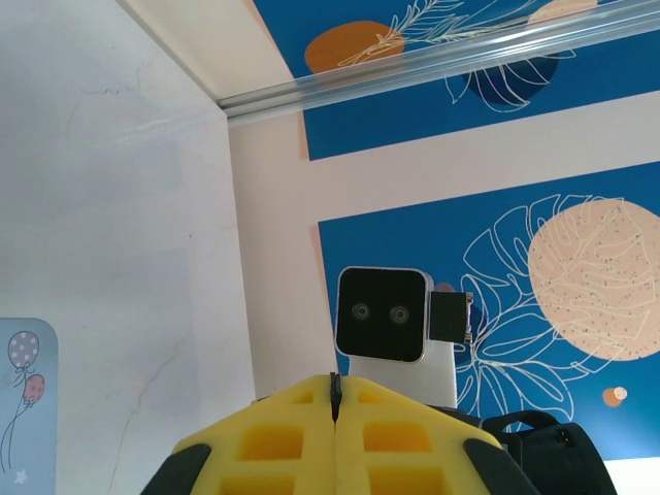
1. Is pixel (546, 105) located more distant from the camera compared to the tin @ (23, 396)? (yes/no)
yes
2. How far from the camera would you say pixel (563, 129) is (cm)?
about 64.2 cm
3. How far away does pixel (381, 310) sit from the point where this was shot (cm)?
about 18.2 cm
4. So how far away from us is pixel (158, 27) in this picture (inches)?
about 20.6 in
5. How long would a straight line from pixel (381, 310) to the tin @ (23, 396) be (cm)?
about 16.9 cm
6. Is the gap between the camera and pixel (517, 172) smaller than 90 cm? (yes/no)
yes
